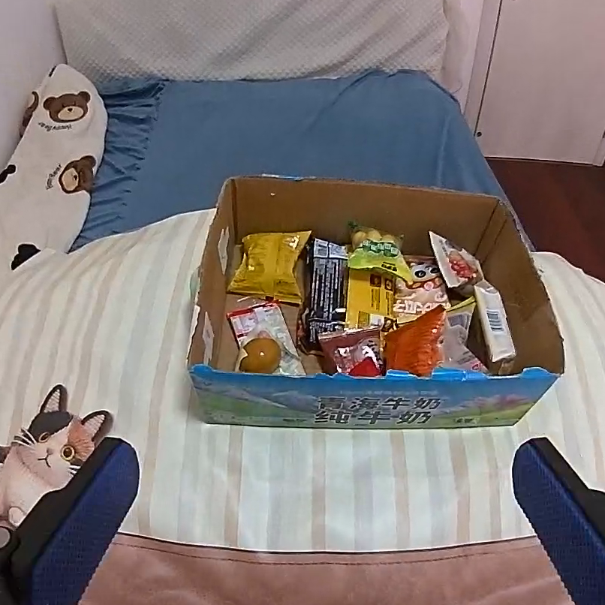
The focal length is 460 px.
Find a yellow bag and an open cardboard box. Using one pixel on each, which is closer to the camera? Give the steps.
Yellow bag: pixel (269, 266), depth: about 51.8 cm
Open cardboard box: pixel (370, 416), depth: about 42.4 cm
Comparison: 42.4 < 51.8
Closer: open cardboard box
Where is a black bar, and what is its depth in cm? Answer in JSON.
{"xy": [325, 293], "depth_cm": 50.3}
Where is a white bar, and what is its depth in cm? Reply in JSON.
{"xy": [494, 323], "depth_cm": 46.6}
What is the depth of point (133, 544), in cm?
36.7
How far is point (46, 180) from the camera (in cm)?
113.6
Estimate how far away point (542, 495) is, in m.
0.095
